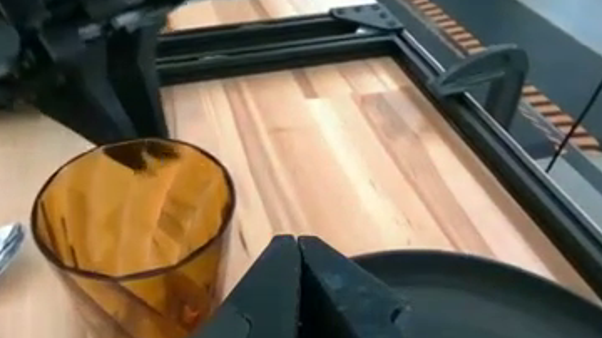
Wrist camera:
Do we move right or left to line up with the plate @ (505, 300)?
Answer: right
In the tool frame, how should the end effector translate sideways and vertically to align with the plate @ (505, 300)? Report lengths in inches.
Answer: 5.3 inches right / 5.0 inches down
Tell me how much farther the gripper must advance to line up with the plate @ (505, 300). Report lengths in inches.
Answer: ~6.5 inches
